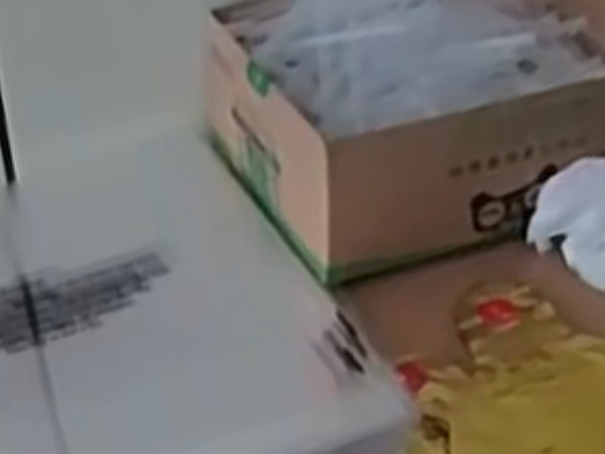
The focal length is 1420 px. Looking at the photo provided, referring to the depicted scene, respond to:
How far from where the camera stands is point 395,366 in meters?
0.551

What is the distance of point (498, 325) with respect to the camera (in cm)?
56.6

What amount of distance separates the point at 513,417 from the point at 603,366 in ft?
0.147

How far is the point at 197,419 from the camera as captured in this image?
28.32 inches

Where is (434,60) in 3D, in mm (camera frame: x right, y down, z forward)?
(55, -69, 593)

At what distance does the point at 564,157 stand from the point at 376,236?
87 millimetres

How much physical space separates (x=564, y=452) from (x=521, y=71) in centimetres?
19.0

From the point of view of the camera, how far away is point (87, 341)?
721 mm

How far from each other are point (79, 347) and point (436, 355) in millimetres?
235

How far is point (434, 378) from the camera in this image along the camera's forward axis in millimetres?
545

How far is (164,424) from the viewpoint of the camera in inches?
28.36

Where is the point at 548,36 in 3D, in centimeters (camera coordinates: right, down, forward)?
(11.3, -8.8, 66.3)

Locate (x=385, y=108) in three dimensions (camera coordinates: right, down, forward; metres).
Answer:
(0.034, -0.049, 0.593)

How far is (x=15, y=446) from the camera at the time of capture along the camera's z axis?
71.1 centimetres

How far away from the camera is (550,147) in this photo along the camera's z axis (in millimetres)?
590

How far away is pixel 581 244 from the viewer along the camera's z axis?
0.596 metres
